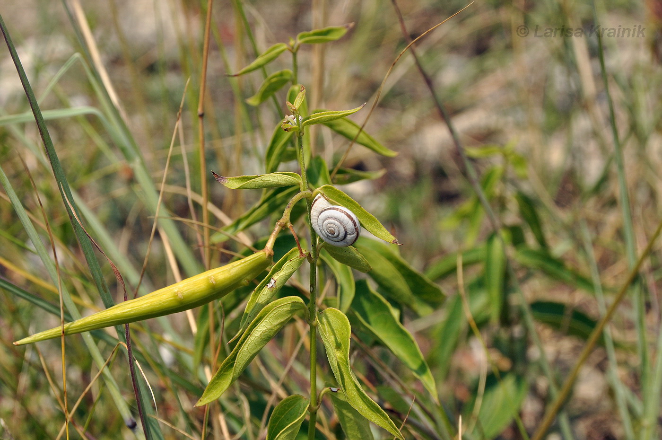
Operator: Which sits in front relative to the camera, the white snail shell near <334, 223> or the green leaf near <391, 332>?
Robot: Should be the white snail shell.
Operator: Camera-wise, the point at <650, 367> or the long green seed pod near <169, 297>, which is closer?
Robot: The long green seed pod near <169, 297> is nearer the lens.
Operator: Please tell me the depth of the point at <252, 327> as seen from the camera. Roughly is fine.
Robot: The depth is 152 mm.
Operator: Checking: how far is the point at <497, 275> from my camera right now? Roughly is fine.
Robot: About 267 mm from the camera.
Operator: What's the z-distance of the point at <362, 294> from the camera? Roughly is fine.
Robot: Its depth is about 191 mm.
Operator: I'd like to know the distance between the point at <650, 367> and the green leaf near <391, 332>. Roughly is fine.
Robot: I'd say 128 mm.
